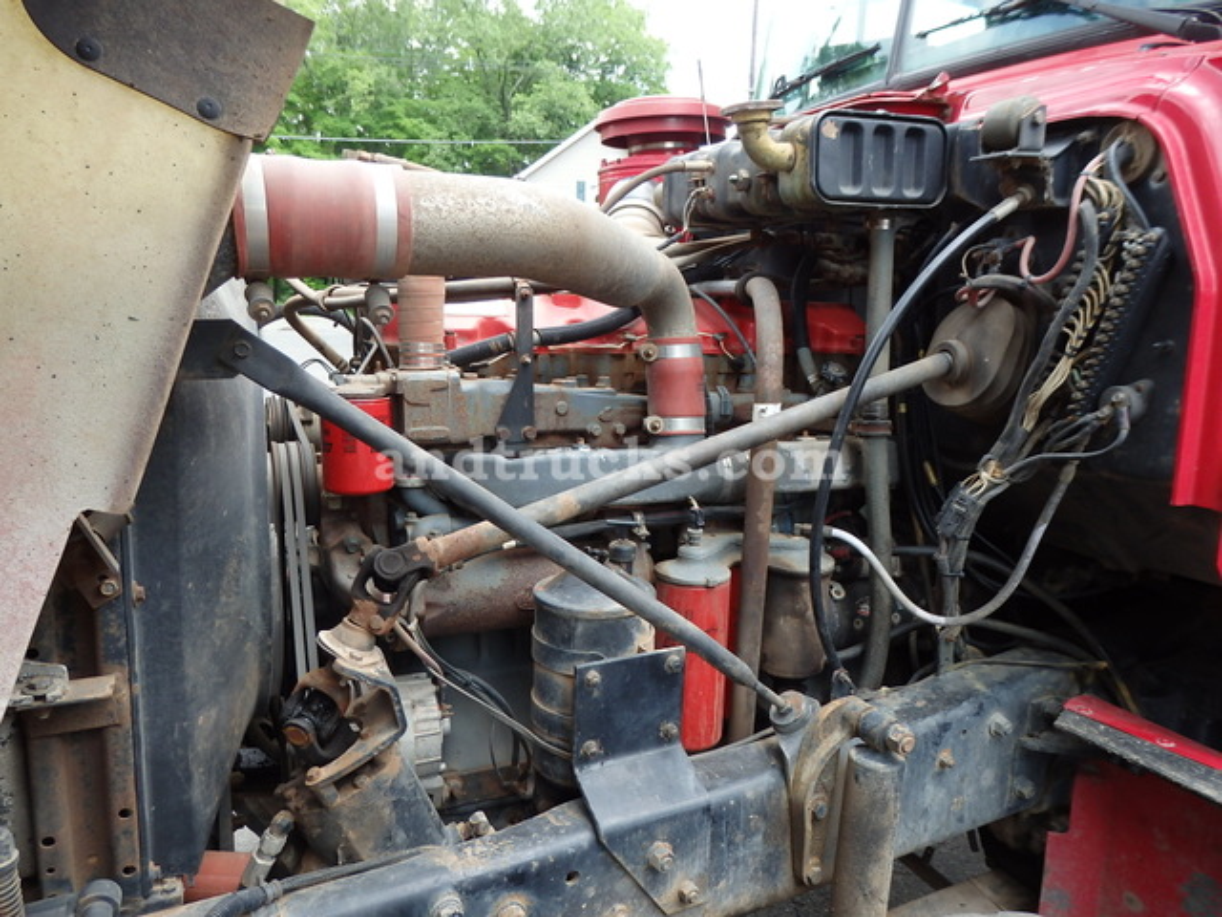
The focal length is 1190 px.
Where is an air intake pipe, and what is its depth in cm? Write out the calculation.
Location: (470, 247)
Edges: (245, 178), (692, 319)
Apparent size = sqrt((692 - 245)**2 + (319 - 178)**2) = 469 px
Real size ~ 56.7 cm
Depth = focal length * real size / apparent size = 1190 * 56.7 / 469 = 143.9 cm
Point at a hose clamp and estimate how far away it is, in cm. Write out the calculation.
Location: (386, 222)
Edges: (384, 167), (386, 277)
Apparent size = sqrt((386 - 384)**2 + (277 - 167)**2) = 110 px
Real size ~ 12.8 cm
Depth = focal length * real size / apparent size = 1190 * 12.8 / 110 = 138.5 cm
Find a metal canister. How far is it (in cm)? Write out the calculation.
Location: (569, 648)
Edges: (539, 772), (610, 566)
Apparent size = sqrt((610 - 539)**2 + (772 - 566)**2) = 218 px
Real size ~ 29.8 cm
Depth = focal length * real size / apparent size = 1190 * 29.8 / 218 = 162.7 cm
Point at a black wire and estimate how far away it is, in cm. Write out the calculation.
Location: (841, 436)
Edges: (833, 692), (990, 211)
Apparent size = sqrt((990 - 833)**2 + (692 - 211)**2) = 506 px
Real size ~ 74.4 cm
Depth = focal length * real size / apparent size = 1190 * 74.4 / 506 = 175.0 cm
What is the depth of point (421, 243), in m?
1.405
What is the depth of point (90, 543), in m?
1.340
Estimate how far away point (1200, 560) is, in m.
1.646
